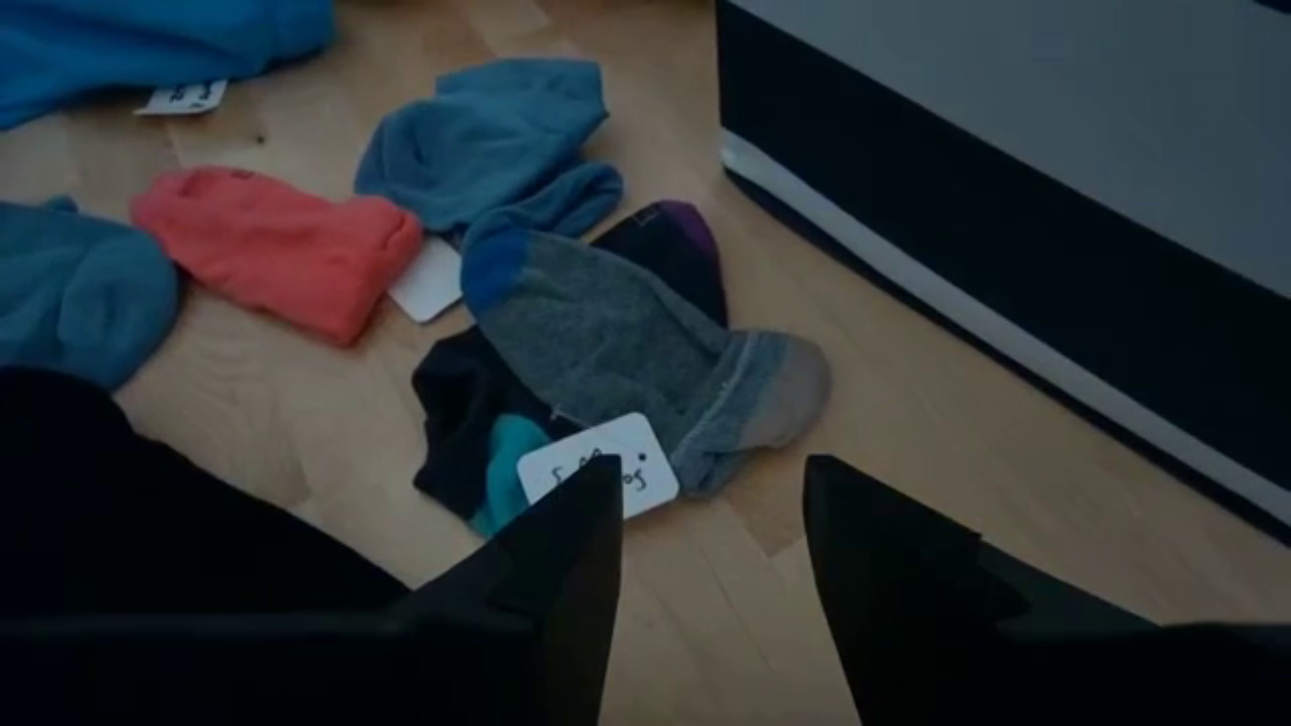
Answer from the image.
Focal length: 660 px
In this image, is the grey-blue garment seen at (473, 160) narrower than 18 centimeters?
Yes
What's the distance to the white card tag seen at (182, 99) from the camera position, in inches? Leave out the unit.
13.6
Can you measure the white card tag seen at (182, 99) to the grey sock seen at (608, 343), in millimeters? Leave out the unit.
282
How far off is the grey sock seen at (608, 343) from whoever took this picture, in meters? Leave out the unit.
0.257
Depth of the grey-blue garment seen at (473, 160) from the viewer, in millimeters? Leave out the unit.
305
